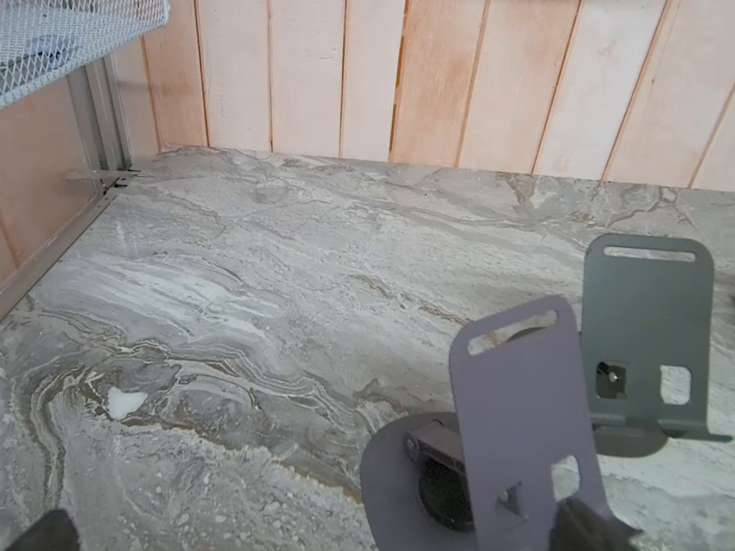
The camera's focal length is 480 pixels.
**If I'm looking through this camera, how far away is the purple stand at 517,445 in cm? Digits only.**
17.5

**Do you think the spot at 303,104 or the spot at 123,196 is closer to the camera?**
spot at 123,196

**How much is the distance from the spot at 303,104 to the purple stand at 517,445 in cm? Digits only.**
37.2

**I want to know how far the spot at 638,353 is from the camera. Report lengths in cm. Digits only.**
23.6

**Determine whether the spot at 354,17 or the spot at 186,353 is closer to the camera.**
spot at 186,353

